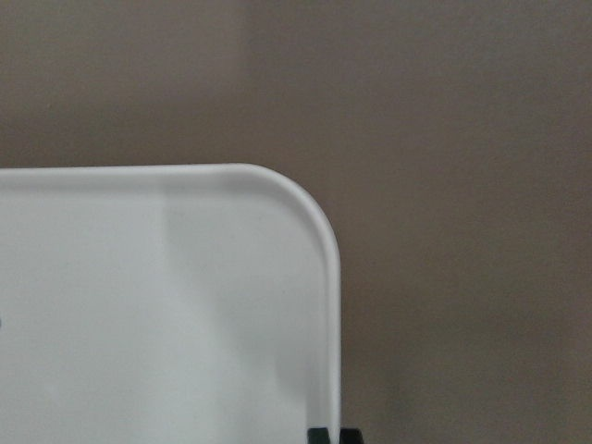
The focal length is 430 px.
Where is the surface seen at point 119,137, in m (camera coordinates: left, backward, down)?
(0.097, -0.233, -0.045)

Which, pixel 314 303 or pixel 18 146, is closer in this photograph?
pixel 314 303

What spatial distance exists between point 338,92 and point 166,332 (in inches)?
5.26

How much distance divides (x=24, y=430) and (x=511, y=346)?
240 millimetres

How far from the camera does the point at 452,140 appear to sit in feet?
0.597

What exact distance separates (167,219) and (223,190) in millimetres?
30

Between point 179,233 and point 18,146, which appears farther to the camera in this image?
point 18,146

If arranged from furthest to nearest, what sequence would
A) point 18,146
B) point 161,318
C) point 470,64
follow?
1. point 18,146
2. point 161,318
3. point 470,64

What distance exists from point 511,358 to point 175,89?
0.674ft

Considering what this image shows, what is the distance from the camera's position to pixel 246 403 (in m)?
0.185

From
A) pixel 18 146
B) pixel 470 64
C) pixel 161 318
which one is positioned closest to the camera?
pixel 470 64

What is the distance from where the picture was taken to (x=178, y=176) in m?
0.200

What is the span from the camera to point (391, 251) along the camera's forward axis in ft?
0.653

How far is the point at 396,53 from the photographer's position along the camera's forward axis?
0.183 metres

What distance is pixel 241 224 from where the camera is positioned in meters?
0.183

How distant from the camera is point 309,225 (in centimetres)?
18.4

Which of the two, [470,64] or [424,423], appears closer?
[470,64]

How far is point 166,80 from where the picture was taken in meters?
0.218

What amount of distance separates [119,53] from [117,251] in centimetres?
10.5

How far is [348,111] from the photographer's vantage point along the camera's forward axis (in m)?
0.193

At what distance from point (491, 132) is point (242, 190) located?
0.107 metres

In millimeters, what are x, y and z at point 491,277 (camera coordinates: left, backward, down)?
(-85, -188, 25)

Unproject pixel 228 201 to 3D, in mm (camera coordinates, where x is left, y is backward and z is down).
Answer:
(30, -188, -9)
